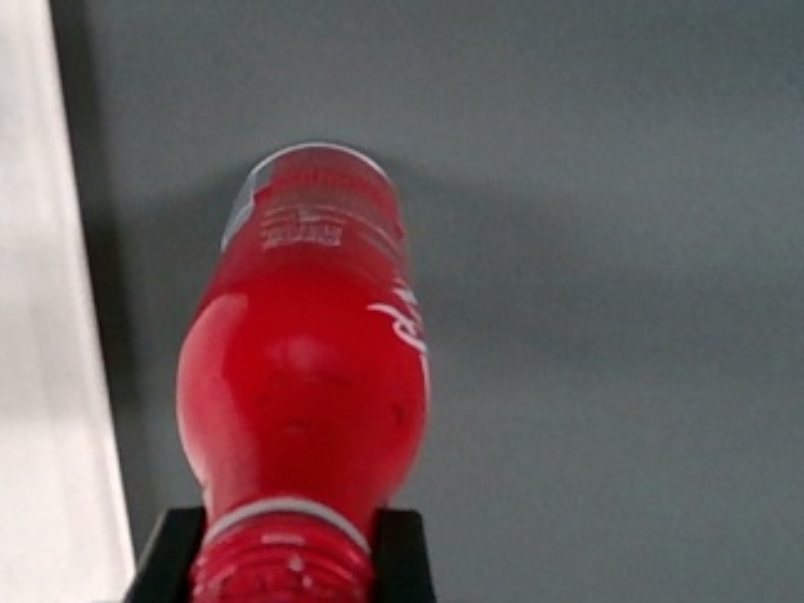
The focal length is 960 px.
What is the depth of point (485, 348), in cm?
30.9
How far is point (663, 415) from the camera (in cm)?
32.0
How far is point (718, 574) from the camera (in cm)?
34.3
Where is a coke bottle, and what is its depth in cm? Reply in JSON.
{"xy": [306, 388], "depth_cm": 16.1}
